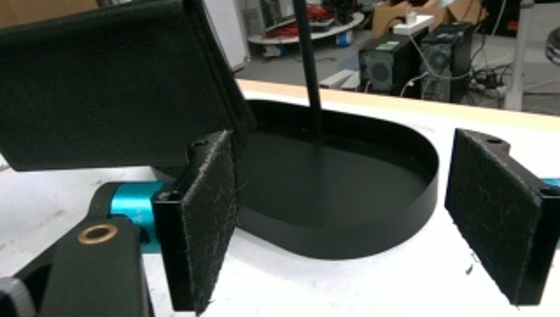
[request] What's the depth to the tray at 380,232?
[reply] Approximately 0.242 meters
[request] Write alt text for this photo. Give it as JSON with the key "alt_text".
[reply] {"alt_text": "Two black gripper jaws in front of a rounded black tray with an upright rod, on a white tabletop, with a black leather-like item at the upper left and a cluttered room behind."}
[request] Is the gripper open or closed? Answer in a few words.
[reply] Open, jaws apart
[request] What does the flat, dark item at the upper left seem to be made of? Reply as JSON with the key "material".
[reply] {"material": "leather or imitation leather"}
